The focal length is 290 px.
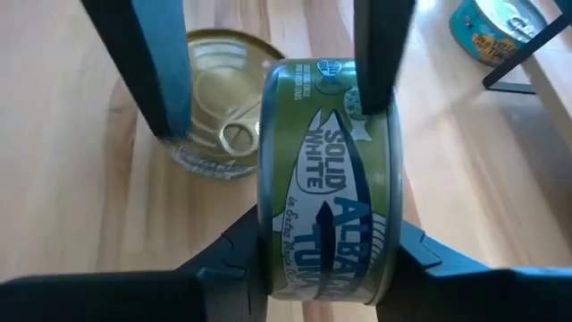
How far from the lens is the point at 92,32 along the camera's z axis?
0.188m

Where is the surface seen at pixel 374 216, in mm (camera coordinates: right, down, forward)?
(19, 13, 66)

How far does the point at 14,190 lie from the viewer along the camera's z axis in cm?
13.9

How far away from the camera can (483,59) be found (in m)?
0.283

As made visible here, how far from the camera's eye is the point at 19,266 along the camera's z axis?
12.7 cm

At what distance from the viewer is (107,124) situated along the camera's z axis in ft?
0.538

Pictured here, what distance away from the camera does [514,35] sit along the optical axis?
263 mm

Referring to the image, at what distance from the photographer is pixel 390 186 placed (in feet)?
0.217

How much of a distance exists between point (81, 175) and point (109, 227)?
32 millimetres

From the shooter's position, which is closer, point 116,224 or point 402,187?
point 402,187

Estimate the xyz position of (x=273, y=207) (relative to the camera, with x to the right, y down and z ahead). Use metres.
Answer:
(-0.004, 0.011, 0.068)

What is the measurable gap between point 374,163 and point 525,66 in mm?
256

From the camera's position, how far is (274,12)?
0.241 metres

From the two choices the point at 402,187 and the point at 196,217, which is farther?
the point at 196,217

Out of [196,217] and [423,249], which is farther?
[196,217]

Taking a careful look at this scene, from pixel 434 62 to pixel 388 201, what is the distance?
9.90 inches

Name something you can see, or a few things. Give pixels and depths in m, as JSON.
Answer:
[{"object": "green-labelled round tuna tin", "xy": [330, 179], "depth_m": 0.066}]
